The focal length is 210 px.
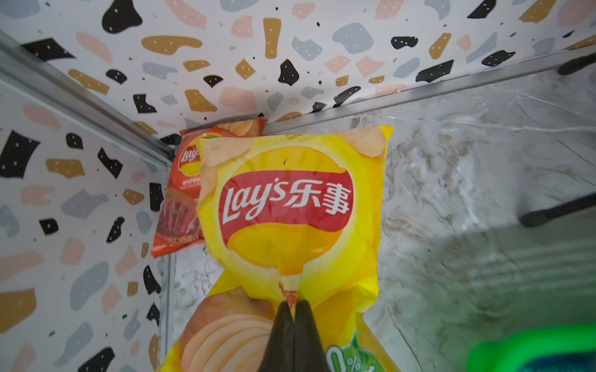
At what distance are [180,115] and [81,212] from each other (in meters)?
0.194

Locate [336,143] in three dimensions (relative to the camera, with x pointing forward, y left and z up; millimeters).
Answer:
(121, -24, 25)

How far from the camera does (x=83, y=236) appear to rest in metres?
0.297

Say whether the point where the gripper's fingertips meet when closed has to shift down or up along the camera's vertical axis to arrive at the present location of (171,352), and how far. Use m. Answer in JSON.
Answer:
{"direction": "down", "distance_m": 0.019}

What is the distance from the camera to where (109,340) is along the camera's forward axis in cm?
30.7

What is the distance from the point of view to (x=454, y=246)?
0.282m

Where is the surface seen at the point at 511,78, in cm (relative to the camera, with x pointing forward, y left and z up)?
(32.8, -34.1, 16.6)

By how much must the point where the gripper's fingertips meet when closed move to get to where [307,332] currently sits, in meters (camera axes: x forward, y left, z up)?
(-0.023, -0.004, 0.004)

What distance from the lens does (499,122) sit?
1.028 feet

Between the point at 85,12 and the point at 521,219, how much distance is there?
0.546m

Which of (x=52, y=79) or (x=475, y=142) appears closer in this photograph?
(x=52, y=79)

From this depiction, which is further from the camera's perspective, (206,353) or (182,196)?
(182,196)

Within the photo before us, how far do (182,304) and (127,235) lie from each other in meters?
0.148

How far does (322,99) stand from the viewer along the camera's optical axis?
361 millimetres

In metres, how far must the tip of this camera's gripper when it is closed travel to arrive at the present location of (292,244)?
0.027

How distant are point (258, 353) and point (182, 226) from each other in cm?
24.9

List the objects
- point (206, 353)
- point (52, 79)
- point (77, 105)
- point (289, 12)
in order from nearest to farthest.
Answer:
point (206, 353) → point (289, 12) → point (52, 79) → point (77, 105)

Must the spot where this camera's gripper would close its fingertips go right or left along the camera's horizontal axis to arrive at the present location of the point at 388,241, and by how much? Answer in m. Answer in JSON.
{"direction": "right", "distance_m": 0.134}

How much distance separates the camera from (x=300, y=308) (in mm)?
88

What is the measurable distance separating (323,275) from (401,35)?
320 millimetres

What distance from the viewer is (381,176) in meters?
0.117

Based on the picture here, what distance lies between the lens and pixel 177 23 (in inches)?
8.74

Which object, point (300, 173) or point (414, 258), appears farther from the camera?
point (414, 258)

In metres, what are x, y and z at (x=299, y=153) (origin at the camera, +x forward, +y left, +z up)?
(0.116, -0.003, 0.020)

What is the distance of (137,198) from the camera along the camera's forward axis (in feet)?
1.265

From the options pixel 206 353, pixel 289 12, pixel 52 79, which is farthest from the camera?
pixel 52 79

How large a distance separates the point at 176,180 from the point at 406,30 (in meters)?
0.374
